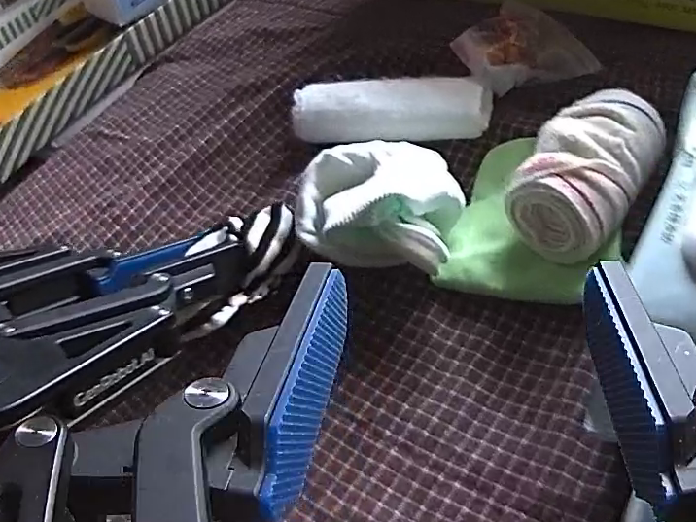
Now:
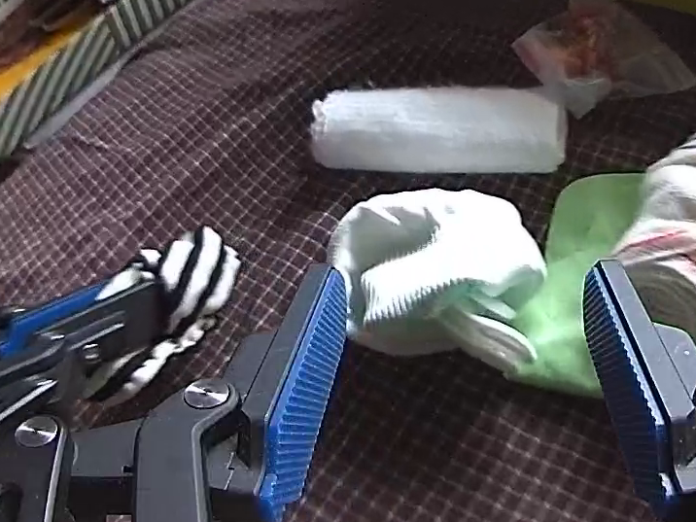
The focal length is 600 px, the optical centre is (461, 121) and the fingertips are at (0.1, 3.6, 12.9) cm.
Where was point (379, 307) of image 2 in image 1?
[333, 221]
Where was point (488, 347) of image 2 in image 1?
[413, 248]
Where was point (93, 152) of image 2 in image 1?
[116, 141]
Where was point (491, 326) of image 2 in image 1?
[414, 230]
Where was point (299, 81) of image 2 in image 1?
[285, 80]
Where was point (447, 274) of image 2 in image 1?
[383, 192]
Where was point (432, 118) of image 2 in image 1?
[383, 98]
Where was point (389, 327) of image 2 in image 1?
[340, 235]
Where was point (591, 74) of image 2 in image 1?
[511, 63]
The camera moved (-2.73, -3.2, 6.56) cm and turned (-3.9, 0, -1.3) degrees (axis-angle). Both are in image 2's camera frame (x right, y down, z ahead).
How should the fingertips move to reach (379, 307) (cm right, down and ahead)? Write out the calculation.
Same point in image 1: (333, 221)
Lens distortion: small
Without the rotation = (333, 221) rotated by (3.9, 0, 1.3) degrees = (332, 177)
Shift in y = 177 - 307 = -130 px
Pixels from centre = 177 - 121 = 56 px
Depth = (focal length * move down - pixels from centre * move ahead) / shift = (600 * (-3.2) - 56 * 6.56) / (-130) = (-1920 - 367.36) / (-130) = -2287.36 / (-130) = 17.6 cm
Right of the camera ~ -2.5 cm
Down from the camera ~ 5.7 cm
From the fingertips = (right, down, depth) - fingertips = (-2.5, 5.7, 17.6) - (0.1, 3.6, 12.9) = (-2.6, 2.1, 4.7) cm
Would closing now pinch that exact spot? no
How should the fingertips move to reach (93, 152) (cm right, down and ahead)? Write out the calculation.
Same point in image 1: (116, 141)
Lens distortion: significant, but it mostly cancels in the depth
Without the rotation = (116, 141) rotated by (3.9, 0, 1.3) degrees = (116, 92)
Shift in y = 92 - 152 = -60 px
Pixels from centre = 92 - 121 = -29 px
Depth = (focal length * move down - pixels from centre * move ahead) / shift = (600 * (-3.2) - (-29) * 6.56) / (-60) = (-1920 - (-190.24)) / (-60) = -1729.76 / (-60) = 28.8 cm
Right of the camera ~ -20.5 cm
Down from the camera ~ 1.7 cm
From the fingertips = (right, down, depth) - fingertips = (-20.5, 1.7, 28.8) - (0.1, 3.6, 12.9) = (-20.6, -1.9, 15.9) cm
Would closing now pinch that exact spot? no
